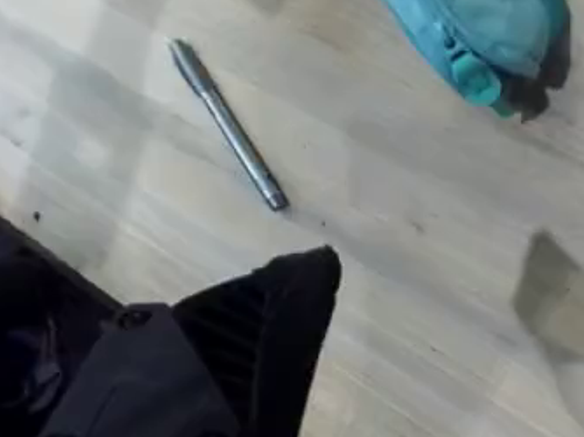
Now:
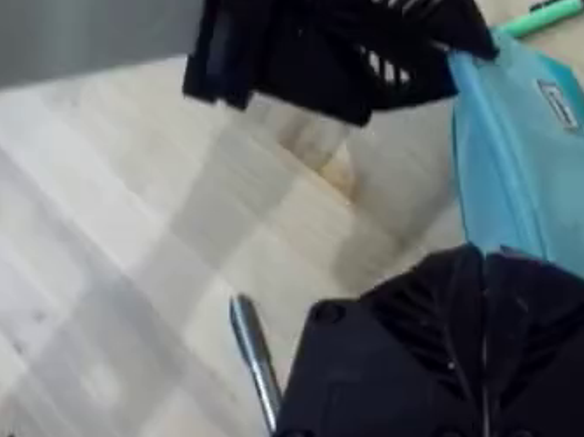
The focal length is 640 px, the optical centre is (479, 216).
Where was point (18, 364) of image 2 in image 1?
[21, 155]
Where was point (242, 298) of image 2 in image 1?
[180, 43]
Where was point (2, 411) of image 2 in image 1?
[22, 196]
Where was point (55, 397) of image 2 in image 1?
[59, 173]
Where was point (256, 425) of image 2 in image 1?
[221, 146]
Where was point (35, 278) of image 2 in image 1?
[10, 82]
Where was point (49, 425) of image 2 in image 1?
[62, 196]
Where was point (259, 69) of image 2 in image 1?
out of view
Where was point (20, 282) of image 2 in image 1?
out of view
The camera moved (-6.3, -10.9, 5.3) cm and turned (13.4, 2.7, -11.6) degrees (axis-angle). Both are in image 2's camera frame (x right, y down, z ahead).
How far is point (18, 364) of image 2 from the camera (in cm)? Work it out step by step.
Same point in image 1: (21, 155)
Lens distortion: small
Corrected for the turn = (21, 155) rotated by (-13.4, -2.7, 11.6) degrees = (-13, 208)
Shift in y = 208 - 364 = -156 px
Pixels from centre = 208 - 216 = -8 px
Depth = (focal length · move down - pixels from centre · move ahead) / shift = (640 · (-10.9) - (-8) · 5.3) / (-156) = (-6976 - (-42.4)) / (-156) = -6933.6 / (-156) = 44.4 cm
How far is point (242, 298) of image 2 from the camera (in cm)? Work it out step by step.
Same point in image 1: (180, 43)
Lens distortion: small
Corrected for the turn = (180, 43) rotated by (-13.4, -2.7, 11.6) degrees = (183, 136)
Shift in y = 136 - 298 = -162 px
Pixels from centre = 136 - 216 = -80 px
Depth = (focal length · move down - pixels from centre · move ahead) / shift = (640 · (-10.9) - (-80) · 5.3) / (-162) = (-6976 - (-424)) / (-162) = -6552 / (-162) = 40.4 cm
